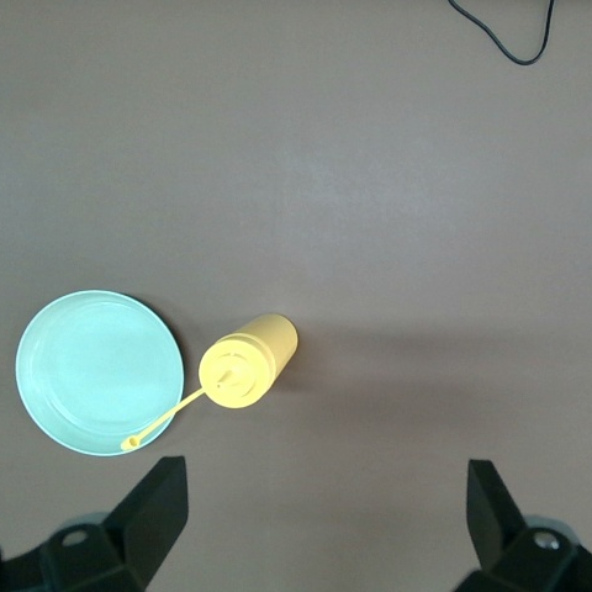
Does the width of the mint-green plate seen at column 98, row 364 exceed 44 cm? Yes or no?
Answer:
no
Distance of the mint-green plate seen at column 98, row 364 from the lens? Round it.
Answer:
0.57 m
